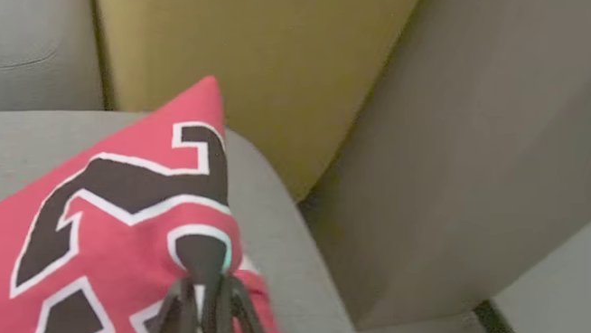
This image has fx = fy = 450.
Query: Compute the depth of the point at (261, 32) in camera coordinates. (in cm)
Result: 46.3 centimeters or so.
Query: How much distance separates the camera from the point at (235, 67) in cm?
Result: 47.6 centimeters.
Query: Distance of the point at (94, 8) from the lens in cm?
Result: It's 61.8 centimeters away.
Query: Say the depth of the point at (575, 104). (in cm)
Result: 43.2 centimeters from the camera.
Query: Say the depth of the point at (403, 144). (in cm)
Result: Roughly 57.9 centimeters from the viewpoint.
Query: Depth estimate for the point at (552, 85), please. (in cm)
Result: Depth: 43.7 centimeters.
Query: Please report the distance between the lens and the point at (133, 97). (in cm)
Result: Roughly 50.2 centimeters from the viewpoint.
